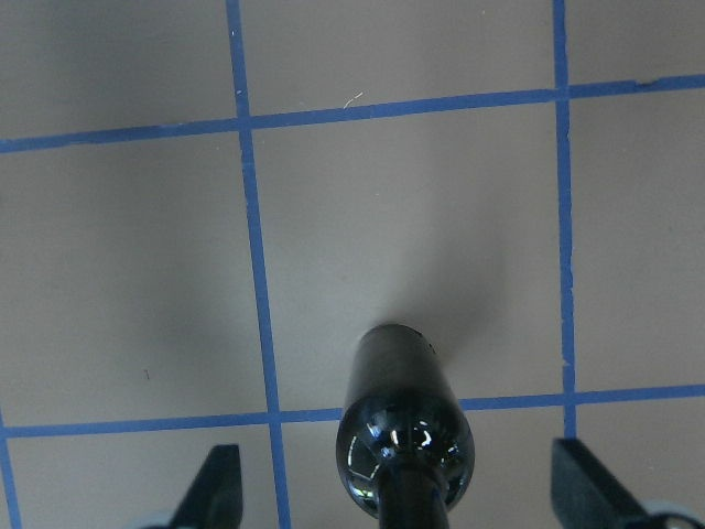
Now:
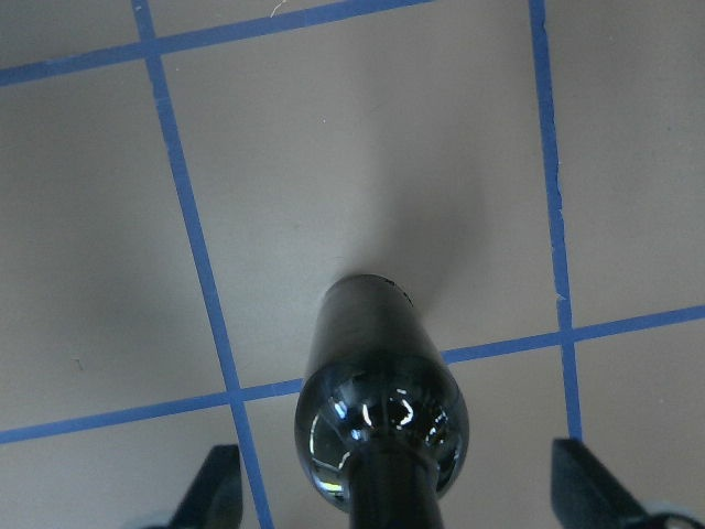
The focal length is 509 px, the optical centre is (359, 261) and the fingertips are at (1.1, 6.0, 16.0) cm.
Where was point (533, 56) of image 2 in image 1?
[557, 158]
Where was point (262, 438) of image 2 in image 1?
[292, 455]
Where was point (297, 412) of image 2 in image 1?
[340, 432]
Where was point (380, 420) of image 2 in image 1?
[405, 441]
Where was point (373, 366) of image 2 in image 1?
[403, 401]
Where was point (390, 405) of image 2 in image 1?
[414, 432]
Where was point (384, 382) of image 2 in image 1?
[411, 415]
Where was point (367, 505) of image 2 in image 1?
[393, 508]
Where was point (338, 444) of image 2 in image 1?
[371, 458]
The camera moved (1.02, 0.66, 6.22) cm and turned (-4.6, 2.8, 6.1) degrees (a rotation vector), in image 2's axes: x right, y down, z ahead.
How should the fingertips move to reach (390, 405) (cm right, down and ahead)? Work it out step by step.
In image 1: (414, 432)
Lens distortion: small
Without the rotation = (414, 432) rotated by (4.6, -2.8, -6.1) degrees = (403, 382)
Shift in y = 382 - 405 = -23 px
Pixels from centre = 382 - 261 = 121 px
Depth = (focal length * move down - pixels from centre * move ahead) / shift = (509 * 0.66 - 121 * 6.22) / (-23) = (335.94 - 752.62) / (-23) = -416.68 / (-23) = 18.1 cm
Right of the camera = (x - centre x) * depth / focal length = (390 - 359) * 18.1 / 509 = 1.1 cm
Down from the camera = (y - centre y) * depth / focal length = (405 - 261) * 18.1 / 509 = 5.1 cm
Offset = (right, down, depth) - fingertips = (1.1, 5.1, 18.1) - (1.1, 6.0, 16.0) = (0.0, -0.9, 2.1) cm
Between the fingers? no
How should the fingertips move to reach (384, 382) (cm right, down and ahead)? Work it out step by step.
In image 1: (411, 415)
Lens distortion: small
Without the rotation = (411, 415) rotated by (4.6, -2.8, -6.1) degrees = (399, 366)
Shift in y = 366 - 382 = -16 px
Pixels from centre = 366 - 261 = 105 px
Depth = (focal length * move down - pixels from centre * move ahead) / shift = (509 * 0.66 - 105 * 6.22) / (-16) = (335.94 - 653.1) / (-16) = -317.16 / (-16) = 19.8 cm
Right of the camera = (x - centre x) * depth / focal length = (384 - 359) * 19.8 / 509 = 1.0 cm
Down from the camera = (y - centre y) * depth / focal length = (382 - 261) * 19.8 / 509 = 4.7 cm
Offset = (right, down, depth) - fingertips = (1.0, 4.7, 19.8) - (1.1, 6.0, 16.0) = (-0.1, -1.3, 3.8) cm
Between the fingers? no
